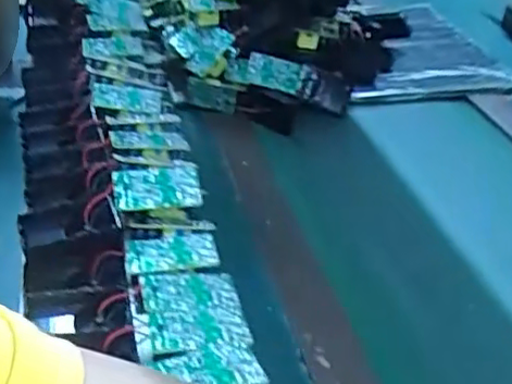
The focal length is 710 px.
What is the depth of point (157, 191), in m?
0.53
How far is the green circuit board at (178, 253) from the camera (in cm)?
50.4
